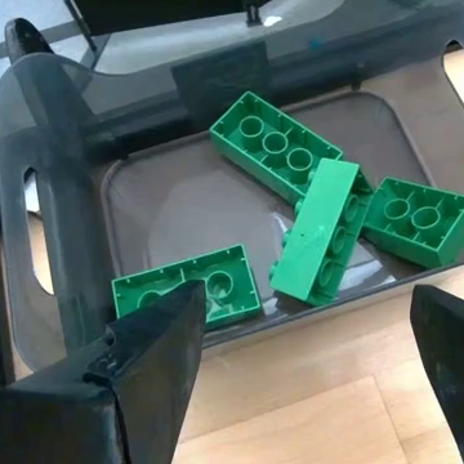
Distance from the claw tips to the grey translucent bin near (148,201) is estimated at 6.1 in.
